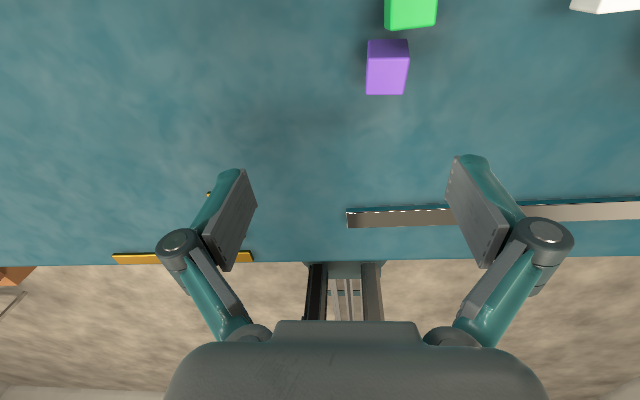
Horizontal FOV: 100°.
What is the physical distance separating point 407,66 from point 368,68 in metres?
0.03

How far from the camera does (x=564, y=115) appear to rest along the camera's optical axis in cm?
24.1

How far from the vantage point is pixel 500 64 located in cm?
21.8

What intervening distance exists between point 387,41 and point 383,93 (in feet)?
0.11

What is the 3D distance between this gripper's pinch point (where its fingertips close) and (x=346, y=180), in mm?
167

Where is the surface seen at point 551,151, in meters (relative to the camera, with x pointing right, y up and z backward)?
(0.224, 0.047, -0.263)

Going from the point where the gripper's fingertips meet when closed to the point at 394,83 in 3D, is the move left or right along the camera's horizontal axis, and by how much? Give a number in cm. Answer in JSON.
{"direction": "right", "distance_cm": 4.0}

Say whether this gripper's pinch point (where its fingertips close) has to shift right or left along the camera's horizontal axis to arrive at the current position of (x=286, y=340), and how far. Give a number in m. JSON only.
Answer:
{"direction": "left", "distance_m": 0.020}

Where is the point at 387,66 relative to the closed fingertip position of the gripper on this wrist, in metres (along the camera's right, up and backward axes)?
(0.033, 0.081, -0.048)

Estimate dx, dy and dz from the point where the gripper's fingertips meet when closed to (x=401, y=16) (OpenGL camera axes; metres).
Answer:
(0.037, 0.103, -0.030)

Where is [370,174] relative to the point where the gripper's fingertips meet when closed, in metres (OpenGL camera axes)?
(0.042, 0.018, -0.159)

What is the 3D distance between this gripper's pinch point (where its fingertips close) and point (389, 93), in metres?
0.10

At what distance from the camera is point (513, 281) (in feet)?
0.24

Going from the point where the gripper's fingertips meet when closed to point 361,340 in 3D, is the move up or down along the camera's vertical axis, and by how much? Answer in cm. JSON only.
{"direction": "down", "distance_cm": 3.9}

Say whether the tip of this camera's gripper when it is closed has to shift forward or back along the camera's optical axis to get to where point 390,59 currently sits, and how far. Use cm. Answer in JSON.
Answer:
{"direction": "forward", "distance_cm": 4.4}

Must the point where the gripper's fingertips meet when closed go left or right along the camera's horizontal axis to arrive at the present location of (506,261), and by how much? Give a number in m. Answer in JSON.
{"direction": "right", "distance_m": 0.041}

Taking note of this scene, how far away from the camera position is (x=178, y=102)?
25.6cm

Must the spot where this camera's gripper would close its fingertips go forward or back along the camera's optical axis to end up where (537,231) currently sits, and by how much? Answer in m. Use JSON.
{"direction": "back", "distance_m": 0.052}

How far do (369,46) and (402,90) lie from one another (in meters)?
0.04

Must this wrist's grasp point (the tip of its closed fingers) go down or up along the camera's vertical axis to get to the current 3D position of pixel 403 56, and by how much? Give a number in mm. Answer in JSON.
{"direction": "up", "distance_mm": 85}
